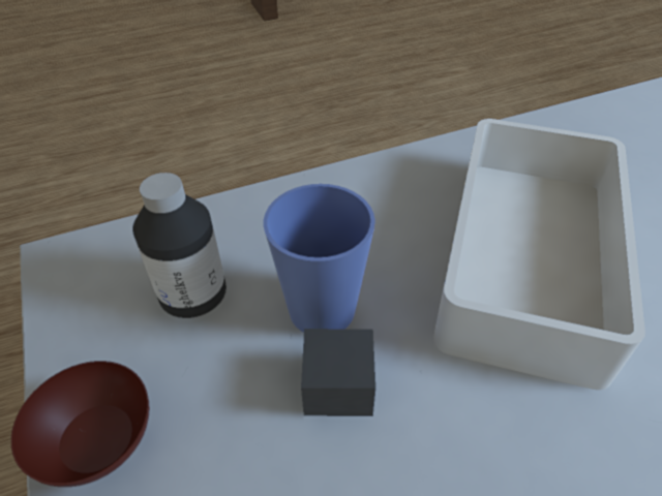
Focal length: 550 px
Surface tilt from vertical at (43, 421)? about 36 deg
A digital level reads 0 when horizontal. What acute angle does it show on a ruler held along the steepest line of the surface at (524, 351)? about 90 deg
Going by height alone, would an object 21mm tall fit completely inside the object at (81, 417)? yes
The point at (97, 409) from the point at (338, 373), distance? about 180mm
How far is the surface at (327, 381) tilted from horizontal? about 0 deg
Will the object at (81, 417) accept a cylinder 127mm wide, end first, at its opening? no
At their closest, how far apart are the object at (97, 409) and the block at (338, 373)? about 103mm
